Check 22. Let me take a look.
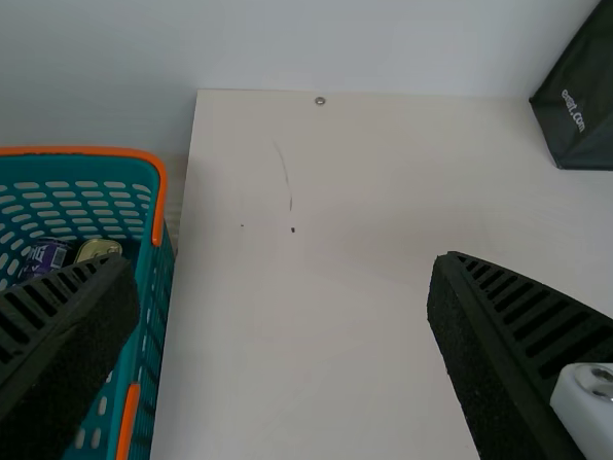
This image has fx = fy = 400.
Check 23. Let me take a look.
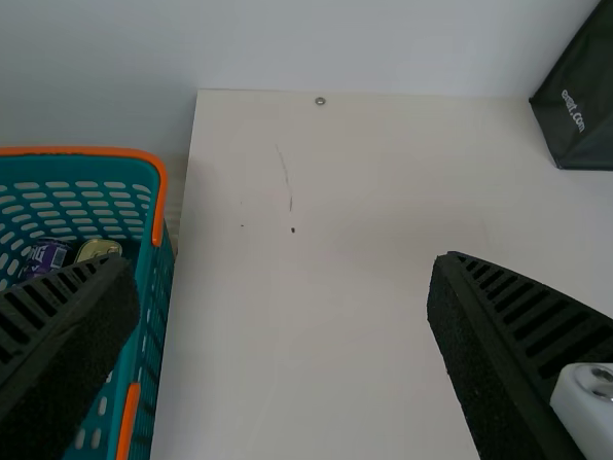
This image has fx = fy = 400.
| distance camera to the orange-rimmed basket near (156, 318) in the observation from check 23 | 0.369 meters |
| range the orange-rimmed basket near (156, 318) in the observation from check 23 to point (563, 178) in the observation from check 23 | 0.509 meters |
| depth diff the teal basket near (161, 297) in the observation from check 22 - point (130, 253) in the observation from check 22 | -0.152 meters |
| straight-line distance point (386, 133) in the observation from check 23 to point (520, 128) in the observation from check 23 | 0.190 meters |
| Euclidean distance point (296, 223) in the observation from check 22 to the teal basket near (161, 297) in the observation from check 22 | 0.162 meters |
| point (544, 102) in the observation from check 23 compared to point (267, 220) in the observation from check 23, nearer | point (267, 220) in the observation from check 23 |
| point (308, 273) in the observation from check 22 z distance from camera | 0.427 meters |
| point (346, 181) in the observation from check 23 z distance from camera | 0.486 meters |
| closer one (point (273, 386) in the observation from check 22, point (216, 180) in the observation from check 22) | point (273, 386) in the observation from check 22 |
